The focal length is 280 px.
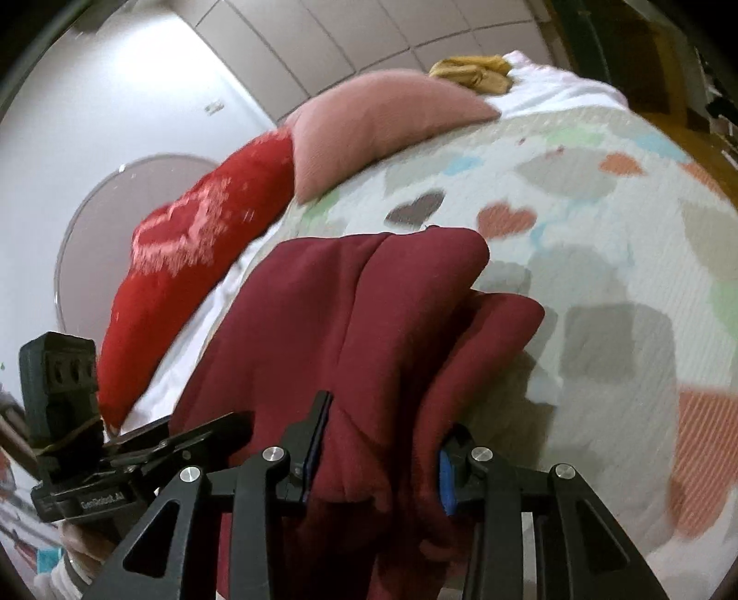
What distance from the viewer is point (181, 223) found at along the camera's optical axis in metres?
0.52

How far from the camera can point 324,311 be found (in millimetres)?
177

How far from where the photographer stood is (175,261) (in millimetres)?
465

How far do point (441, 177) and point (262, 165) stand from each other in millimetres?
466

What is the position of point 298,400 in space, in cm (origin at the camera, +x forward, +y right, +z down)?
(14.8, -3.9, 3.9)

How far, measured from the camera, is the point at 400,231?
0.31 meters

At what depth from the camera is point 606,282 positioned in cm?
14.7

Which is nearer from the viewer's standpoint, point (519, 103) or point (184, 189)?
point (519, 103)

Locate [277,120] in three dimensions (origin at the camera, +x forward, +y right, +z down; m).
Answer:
(1.770, -0.757, -1.677)

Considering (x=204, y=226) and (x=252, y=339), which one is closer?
(x=252, y=339)

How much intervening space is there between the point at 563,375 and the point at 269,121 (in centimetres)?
252.7

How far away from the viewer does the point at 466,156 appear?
334mm

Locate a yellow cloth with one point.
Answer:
[470,74]

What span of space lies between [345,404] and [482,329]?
6.3 centimetres

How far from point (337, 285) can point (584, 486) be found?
17.2 cm

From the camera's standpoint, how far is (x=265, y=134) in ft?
2.20

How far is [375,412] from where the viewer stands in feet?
0.33

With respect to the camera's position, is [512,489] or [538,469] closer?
[512,489]
